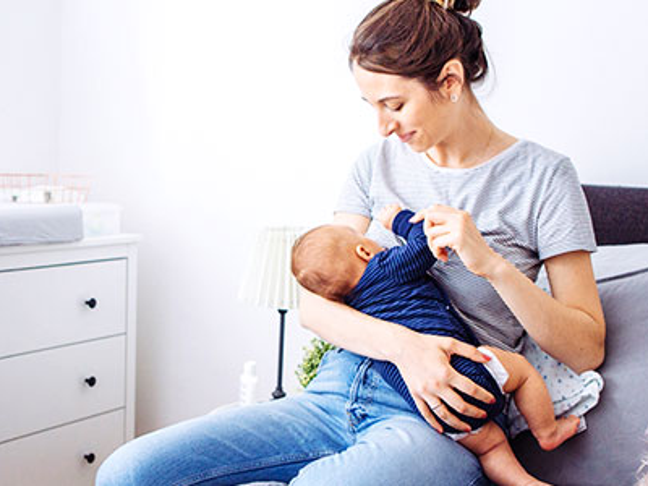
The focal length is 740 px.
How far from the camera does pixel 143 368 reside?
2.46 m

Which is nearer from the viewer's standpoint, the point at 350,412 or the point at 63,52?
the point at 350,412

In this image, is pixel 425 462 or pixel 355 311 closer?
pixel 425 462

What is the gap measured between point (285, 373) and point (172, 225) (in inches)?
24.2

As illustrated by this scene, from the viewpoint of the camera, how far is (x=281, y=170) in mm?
2065

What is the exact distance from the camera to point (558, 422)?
1152mm

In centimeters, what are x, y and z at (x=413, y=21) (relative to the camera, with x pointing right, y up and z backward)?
(14, 35, -119)

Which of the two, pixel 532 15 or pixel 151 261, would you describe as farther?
pixel 151 261

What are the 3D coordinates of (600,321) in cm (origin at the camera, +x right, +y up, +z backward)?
(42, -12, -119)

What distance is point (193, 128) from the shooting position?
7.35 ft

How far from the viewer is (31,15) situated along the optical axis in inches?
96.5

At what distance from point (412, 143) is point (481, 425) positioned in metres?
0.46

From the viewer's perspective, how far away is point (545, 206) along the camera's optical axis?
122 centimetres

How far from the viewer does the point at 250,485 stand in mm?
1102

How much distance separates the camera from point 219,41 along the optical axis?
7.09 ft

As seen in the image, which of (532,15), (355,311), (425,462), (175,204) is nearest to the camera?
(425,462)

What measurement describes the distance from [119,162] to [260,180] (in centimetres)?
62

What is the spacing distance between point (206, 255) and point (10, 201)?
598 mm

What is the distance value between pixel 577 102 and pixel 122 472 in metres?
1.22

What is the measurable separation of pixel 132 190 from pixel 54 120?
1.47ft

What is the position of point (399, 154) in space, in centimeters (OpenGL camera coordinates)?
(14, 16, -139)

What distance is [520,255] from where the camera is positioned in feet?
4.04

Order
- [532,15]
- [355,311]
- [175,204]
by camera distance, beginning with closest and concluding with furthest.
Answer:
[355,311] → [532,15] → [175,204]
